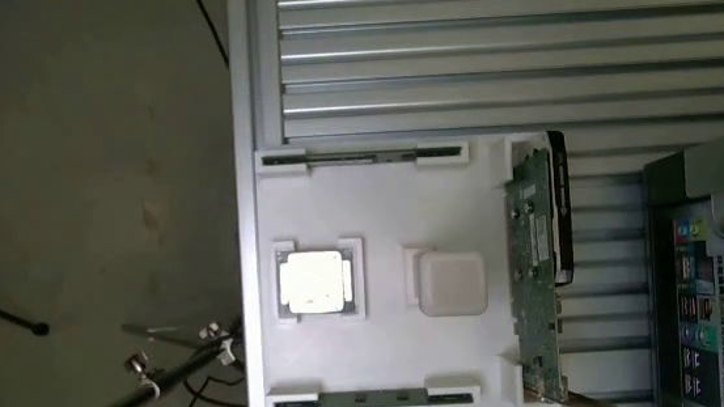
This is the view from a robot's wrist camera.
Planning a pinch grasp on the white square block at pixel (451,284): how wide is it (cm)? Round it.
Around 3 cm across.
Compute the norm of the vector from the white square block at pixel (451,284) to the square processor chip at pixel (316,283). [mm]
They're about 149 mm apart.
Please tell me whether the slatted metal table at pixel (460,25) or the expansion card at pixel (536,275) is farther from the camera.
The slatted metal table is further.
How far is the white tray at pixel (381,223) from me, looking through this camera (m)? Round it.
It's 0.37 m away.
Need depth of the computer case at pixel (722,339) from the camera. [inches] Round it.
That's 12 in.
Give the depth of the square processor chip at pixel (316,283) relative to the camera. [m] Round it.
It's about 0.36 m away.
